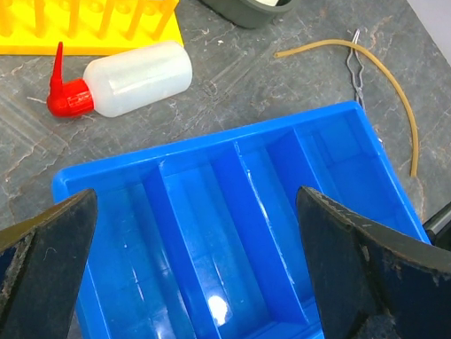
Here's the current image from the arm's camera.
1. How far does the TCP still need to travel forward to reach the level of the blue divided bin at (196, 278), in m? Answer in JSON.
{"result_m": 0.023}
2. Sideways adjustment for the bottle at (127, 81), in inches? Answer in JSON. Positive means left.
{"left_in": 2.7}
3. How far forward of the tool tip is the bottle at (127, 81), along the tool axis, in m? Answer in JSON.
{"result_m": 0.190}
